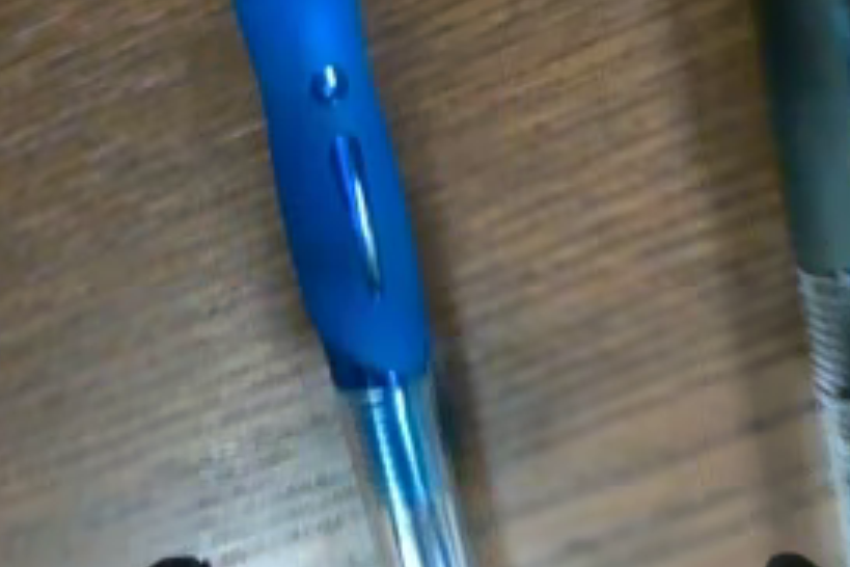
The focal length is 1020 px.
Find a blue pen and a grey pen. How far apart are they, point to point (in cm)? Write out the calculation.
Blue pen: pixel (344, 204), depth ≈ 9.5 cm
Grey pen: pixel (826, 35), depth ≈ 8.9 cm
Gap across the image ≈ 4.6 cm
Depth gap = 9.5 − 8.9 = 0.6 cm
Distance = √(gap across the image² + depth gap²) = √(4.6² + 0.6²) = 4.6 cm
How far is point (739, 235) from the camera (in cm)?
10.5
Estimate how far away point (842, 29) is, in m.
0.09
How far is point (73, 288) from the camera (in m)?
0.11
